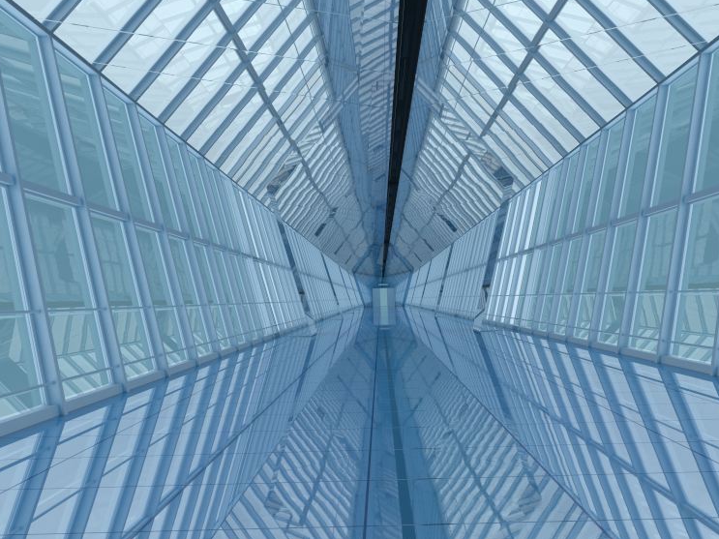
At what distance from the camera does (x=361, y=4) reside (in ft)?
24.3

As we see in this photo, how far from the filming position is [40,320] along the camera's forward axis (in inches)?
332

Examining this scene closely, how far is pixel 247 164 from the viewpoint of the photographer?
20.7m

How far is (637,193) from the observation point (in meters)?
30.3

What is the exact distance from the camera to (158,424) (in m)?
7.56

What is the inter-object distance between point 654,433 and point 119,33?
742 centimetres

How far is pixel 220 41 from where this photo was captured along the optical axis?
31.3 ft

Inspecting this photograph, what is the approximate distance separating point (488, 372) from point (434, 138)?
4.77 m

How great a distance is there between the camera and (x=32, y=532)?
4163 mm

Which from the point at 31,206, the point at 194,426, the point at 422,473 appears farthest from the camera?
the point at 31,206

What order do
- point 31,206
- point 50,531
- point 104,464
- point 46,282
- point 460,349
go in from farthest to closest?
point 31,206 > point 46,282 > point 460,349 > point 104,464 > point 50,531

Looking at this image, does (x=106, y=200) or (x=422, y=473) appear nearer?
(x=422, y=473)

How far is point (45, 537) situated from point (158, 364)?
8.45 m

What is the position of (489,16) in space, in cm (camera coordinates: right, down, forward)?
(134, -252, 808)

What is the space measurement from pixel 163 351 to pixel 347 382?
123 inches

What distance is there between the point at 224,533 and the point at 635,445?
301 cm

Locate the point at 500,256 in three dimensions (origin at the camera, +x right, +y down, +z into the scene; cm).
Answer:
(412, -40, 2478)

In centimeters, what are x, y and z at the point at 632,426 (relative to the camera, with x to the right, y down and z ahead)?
(203, 111, 669)

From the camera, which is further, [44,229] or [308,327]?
[44,229]

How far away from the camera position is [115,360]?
34.1 ft

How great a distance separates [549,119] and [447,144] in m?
1.99

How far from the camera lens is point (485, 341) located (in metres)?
19.3

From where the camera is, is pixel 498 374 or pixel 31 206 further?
pixel 31 206
